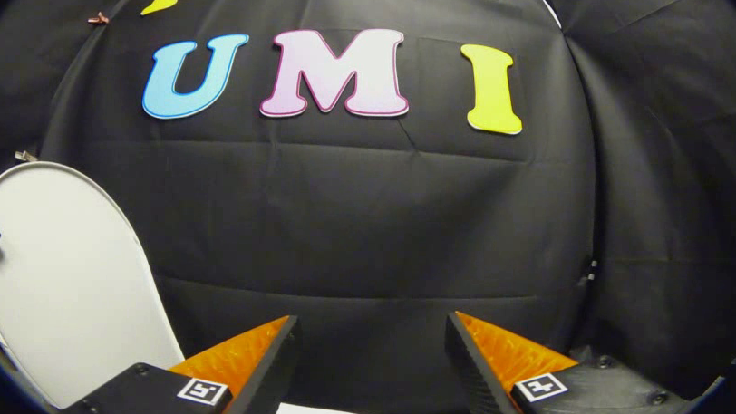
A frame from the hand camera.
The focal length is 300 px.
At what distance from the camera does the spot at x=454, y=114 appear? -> 27.1 inches.
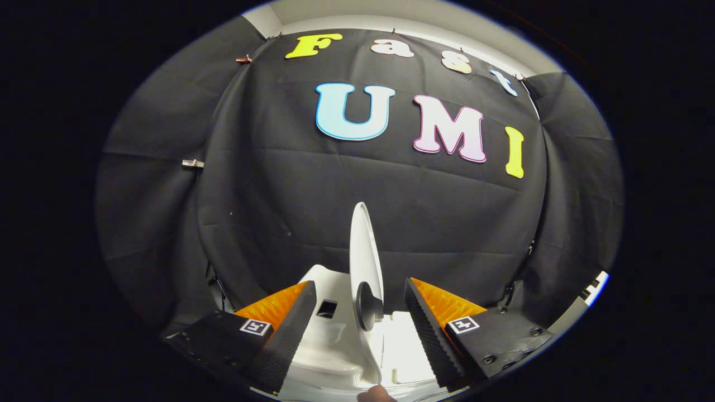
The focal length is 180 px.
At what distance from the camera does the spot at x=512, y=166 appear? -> 27.3 inches.
